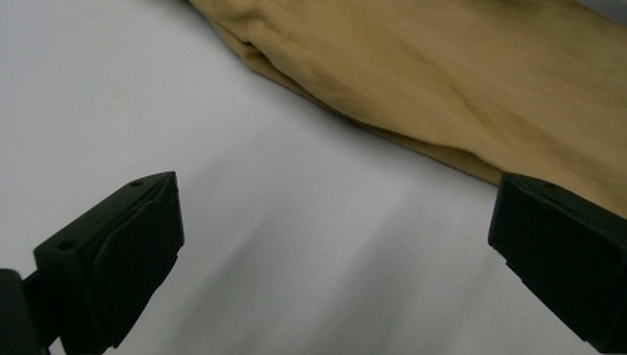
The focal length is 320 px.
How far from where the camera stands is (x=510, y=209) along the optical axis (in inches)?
3.28

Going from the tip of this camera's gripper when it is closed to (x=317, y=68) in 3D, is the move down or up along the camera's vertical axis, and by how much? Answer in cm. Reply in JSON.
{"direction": "up", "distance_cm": 5.0}

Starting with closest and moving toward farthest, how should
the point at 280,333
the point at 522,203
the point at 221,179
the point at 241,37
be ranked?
the point at 522,203, the point at 280,333, the point at 221,179, the point at 241,37

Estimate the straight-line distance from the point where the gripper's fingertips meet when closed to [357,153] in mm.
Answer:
40

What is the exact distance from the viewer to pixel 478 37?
194 millimetres

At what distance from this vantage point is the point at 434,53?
18.1cm

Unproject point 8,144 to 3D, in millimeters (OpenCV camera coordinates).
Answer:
(-125, -14, 131)

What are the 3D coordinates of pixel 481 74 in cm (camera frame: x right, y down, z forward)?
(9.4, -5.8, 18.0)

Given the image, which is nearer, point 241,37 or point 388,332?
point 388,332

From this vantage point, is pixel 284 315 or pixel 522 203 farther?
pixel 284 315

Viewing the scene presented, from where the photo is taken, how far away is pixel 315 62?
14.2 centimetres

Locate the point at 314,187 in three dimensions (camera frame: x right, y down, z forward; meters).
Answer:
(0.000, 0.004, 0.137)

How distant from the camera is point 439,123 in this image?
14.2cm

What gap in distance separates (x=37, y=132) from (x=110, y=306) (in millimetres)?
116

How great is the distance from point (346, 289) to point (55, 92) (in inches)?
6.08

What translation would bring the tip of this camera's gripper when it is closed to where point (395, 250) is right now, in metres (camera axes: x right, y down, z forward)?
(0.023, 0.027, 0.017)

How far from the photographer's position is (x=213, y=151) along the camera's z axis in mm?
140

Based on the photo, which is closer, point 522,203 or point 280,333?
point 522,203

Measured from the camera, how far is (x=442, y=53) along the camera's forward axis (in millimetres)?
183

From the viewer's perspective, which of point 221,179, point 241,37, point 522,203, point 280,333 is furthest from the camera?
point 241,37

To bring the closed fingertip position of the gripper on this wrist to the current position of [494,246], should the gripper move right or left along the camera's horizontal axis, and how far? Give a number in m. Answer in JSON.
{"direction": "right", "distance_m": 0.041}

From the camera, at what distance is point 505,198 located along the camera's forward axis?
0.09 metres

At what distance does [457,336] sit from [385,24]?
0.16m

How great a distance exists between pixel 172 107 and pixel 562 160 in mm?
188

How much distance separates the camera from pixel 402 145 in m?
0.15

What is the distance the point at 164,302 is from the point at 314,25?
14.4 cm
